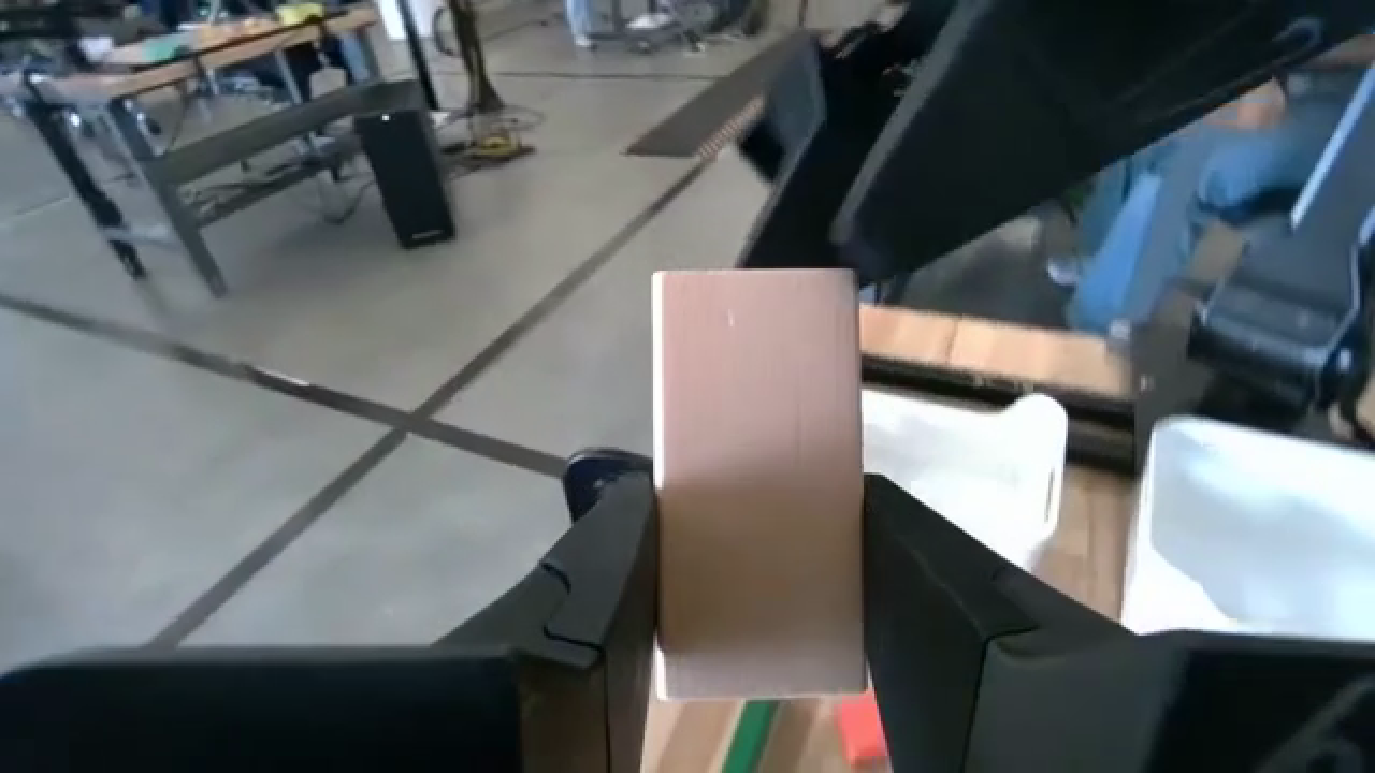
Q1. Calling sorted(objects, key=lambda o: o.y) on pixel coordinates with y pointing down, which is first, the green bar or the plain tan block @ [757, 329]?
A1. the plain tan block

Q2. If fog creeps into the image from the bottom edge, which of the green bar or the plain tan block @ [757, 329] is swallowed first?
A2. the green bar

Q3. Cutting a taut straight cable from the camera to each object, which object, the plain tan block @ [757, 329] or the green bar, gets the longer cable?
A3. the green bar

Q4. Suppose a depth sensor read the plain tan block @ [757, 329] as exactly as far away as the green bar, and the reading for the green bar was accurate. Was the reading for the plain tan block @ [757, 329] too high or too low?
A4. too high

